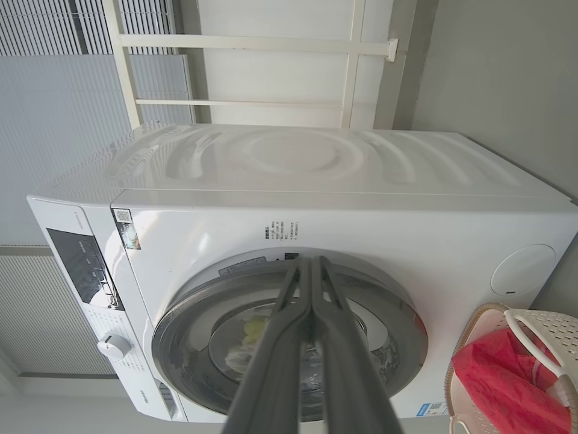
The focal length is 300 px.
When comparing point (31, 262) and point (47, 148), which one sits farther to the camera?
point (31, 262)

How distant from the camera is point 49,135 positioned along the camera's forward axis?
3.823ft

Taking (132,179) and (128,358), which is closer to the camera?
(132,179)

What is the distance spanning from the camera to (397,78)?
962 millimetres

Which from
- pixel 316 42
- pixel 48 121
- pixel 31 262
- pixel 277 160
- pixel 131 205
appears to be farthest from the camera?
pixel 31 262

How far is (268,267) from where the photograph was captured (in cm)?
37.6

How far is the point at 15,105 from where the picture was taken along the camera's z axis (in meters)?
1.104

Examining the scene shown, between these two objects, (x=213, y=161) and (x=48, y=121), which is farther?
(x=48, y=121)

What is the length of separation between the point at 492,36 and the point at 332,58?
1.669ft

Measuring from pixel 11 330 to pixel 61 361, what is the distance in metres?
0.340

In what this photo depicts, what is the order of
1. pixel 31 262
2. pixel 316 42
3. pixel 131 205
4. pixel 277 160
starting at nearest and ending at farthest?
pixel 131 205, pixel 277 160, pixel 316 42, pixel 31 262

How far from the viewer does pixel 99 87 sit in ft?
3.536

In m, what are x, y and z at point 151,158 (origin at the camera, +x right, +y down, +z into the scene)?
(-0.222, -0.094, 0.484)

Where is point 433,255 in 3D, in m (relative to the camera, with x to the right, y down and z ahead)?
(0.204, 0.054, 0.409)

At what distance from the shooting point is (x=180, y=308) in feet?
1.301

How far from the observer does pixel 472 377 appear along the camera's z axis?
407 millimetres

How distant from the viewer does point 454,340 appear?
0.515 metres

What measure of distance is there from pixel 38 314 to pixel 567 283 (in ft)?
7.372

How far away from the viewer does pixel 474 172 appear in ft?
1.494

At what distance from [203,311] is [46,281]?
1600mm

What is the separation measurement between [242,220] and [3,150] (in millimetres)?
1394

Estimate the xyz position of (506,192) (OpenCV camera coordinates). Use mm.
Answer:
(313, -35, 407)

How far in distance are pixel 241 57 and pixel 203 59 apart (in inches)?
5.08
